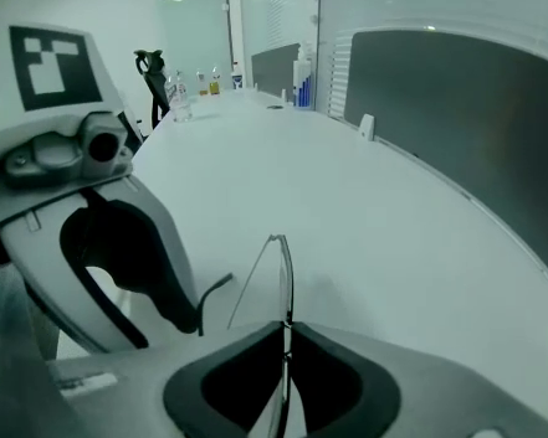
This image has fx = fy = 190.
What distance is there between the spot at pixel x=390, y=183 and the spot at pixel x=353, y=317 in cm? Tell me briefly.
Just about 22.7 centimeters.
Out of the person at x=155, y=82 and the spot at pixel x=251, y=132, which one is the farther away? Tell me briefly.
The person at x=155, y=82 is deeper.
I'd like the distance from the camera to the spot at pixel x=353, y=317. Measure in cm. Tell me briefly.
Roughly 12.9 centimeters from the viewpoint.
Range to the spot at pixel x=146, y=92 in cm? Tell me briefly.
Around 158.1 centimeters.
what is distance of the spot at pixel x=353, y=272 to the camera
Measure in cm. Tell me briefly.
15.8 centimeters, roughly.
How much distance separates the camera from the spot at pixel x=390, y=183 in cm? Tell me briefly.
26.3 centimeters from the camera.
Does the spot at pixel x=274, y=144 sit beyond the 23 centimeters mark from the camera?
yes
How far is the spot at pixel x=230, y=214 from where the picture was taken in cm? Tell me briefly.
Depth: 22.6 centimeters.
